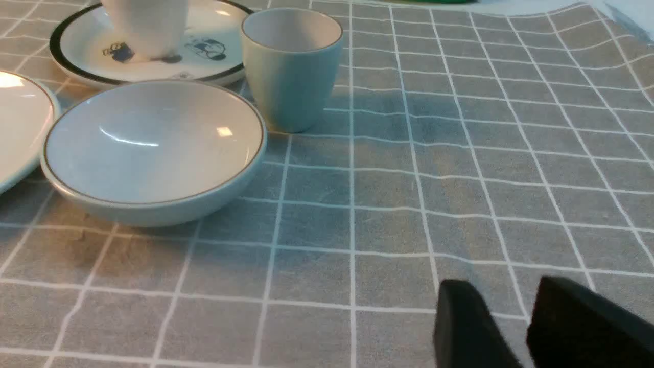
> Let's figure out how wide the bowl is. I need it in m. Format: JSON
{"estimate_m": 0.126}
